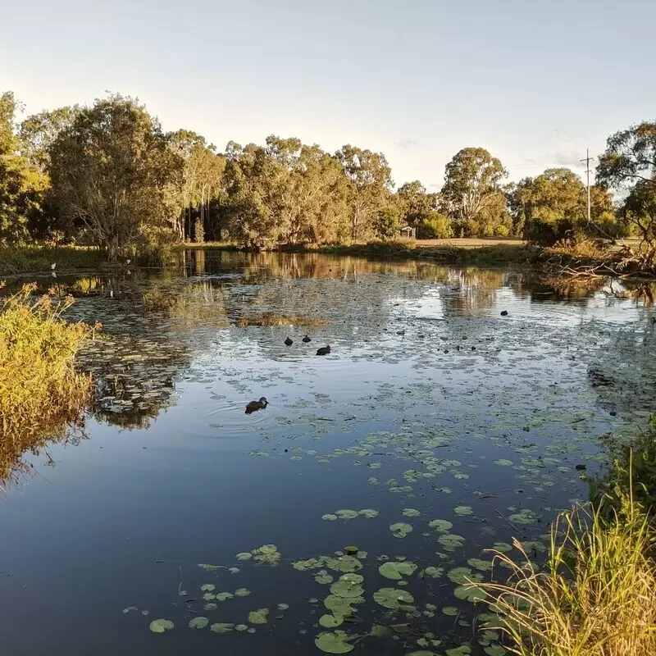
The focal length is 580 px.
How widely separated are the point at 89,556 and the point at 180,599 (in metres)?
1.42

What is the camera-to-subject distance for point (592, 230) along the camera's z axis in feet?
148

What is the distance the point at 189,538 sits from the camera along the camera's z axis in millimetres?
6391

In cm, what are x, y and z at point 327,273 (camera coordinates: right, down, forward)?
(-3, -402, 4297)

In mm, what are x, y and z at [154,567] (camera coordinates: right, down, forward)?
(-1737, 2402, 5832)

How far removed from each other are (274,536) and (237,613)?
1.37 meters

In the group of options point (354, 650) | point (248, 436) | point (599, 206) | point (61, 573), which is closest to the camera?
point (354, 650)

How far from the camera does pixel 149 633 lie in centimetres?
486

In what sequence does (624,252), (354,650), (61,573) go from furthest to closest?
1. (624,252)
2. (61,573)
3. (354,650)

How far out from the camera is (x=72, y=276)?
1522 inches

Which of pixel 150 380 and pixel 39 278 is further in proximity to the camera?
pixel 39 278

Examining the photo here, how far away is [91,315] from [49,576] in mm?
16917

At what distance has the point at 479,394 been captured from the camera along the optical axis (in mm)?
11461

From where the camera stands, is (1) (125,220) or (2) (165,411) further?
(1) (125,220)

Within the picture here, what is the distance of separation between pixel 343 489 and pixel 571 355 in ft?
31.5

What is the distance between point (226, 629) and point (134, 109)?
147ft

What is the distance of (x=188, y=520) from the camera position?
6.81 meters

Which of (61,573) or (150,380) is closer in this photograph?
(61,573)

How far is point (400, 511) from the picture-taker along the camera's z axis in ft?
22.5

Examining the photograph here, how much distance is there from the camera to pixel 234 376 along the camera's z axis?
13.0m

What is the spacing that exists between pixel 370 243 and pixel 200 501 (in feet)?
220

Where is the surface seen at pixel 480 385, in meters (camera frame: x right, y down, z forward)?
(3.18, 1.20, 12.10)

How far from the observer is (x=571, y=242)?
4688 cm
